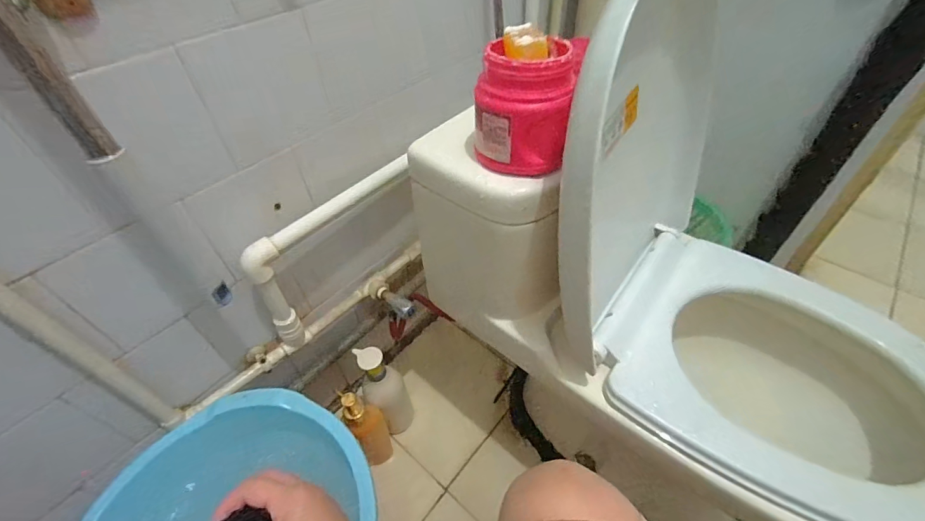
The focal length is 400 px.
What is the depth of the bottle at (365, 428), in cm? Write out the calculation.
Edges: (342, 391), (386, 462)
Real span ≈ 15.7 cm
Span in pixels = √((386 − 342)² + (462 − 391)²) = 84 px
Distance = focal length × real span / span in pixels = 400 × 15.7 / 84 = 74.8 cm
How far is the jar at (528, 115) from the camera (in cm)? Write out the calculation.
Edges: (504, 37), (504, 174)
Real span ≈ 13.5 cm
Span in pixels = 174 − 37 = 137 px
Distance = focal length × real span / span in pixels = 400 × 13.5 / 137 = 39.4 cm
